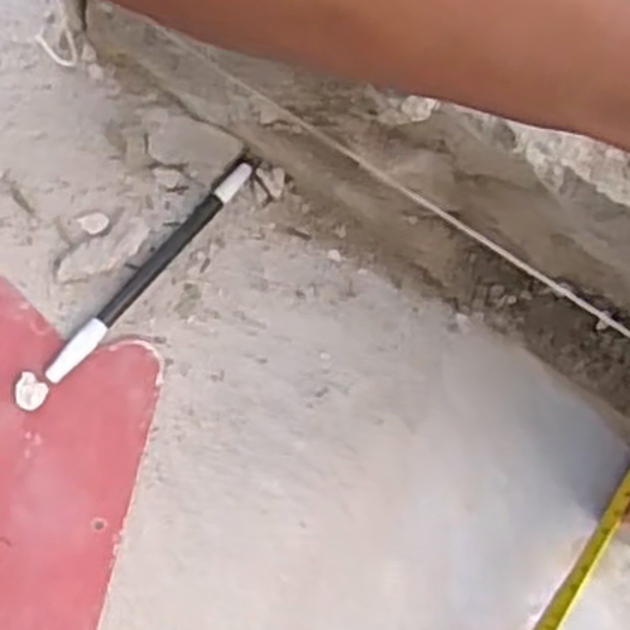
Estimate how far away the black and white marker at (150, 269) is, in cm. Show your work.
Edges: (252, 162), (45, 381)
Real size parallel to the image plane: about 15.2 cm
Size in pixels = sqrt((252 - 45)^2 + (381 - 162)^2) = 301 px
Focal length: about 1000 px
Distance from the camera = focal length * real size / size in pixels = 1000 * 15.2 / 301 = 50.5 cm
